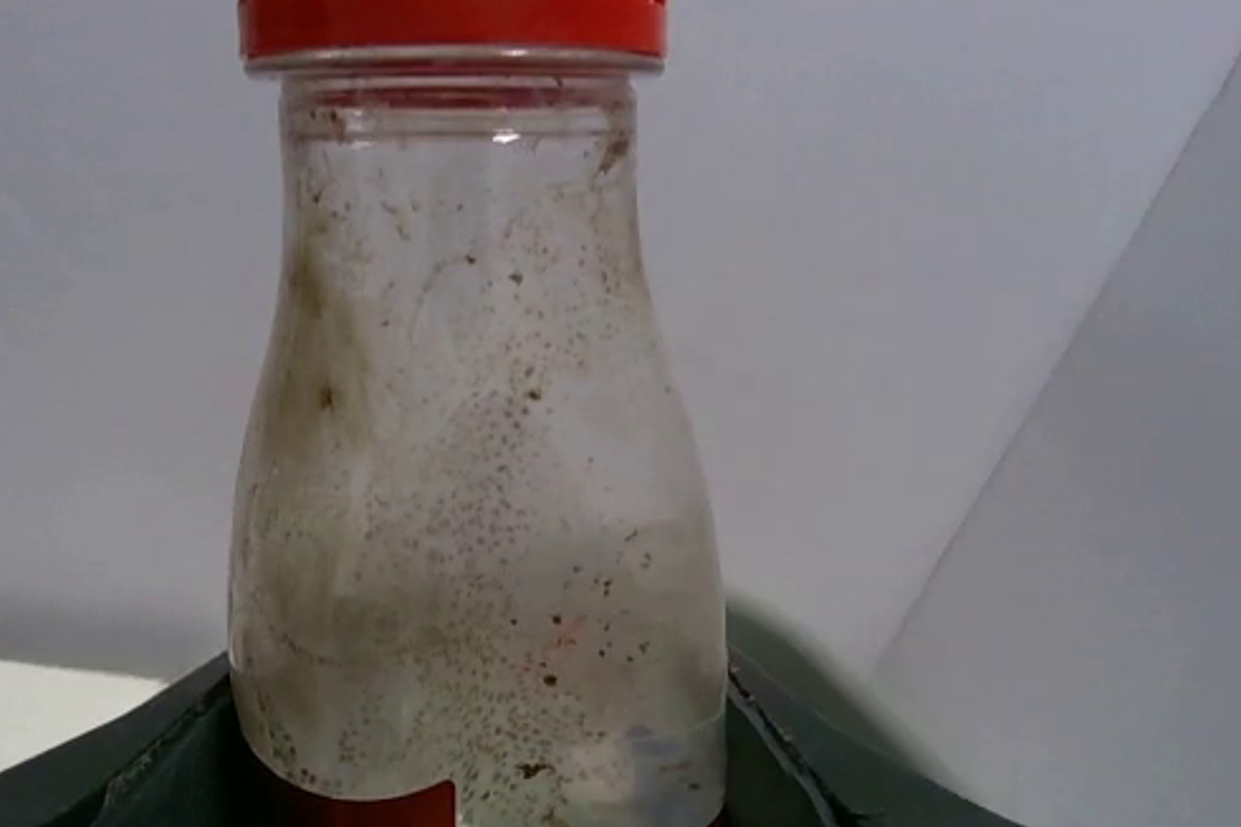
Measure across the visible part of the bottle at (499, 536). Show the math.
Physical size ≈ 5.2 cm
Endpoints: (233, 536), (714, 536)
Size in the image = 714 - 233 = 481 px
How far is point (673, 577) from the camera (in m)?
0.105
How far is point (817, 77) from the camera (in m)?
0.496
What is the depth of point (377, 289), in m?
0.091
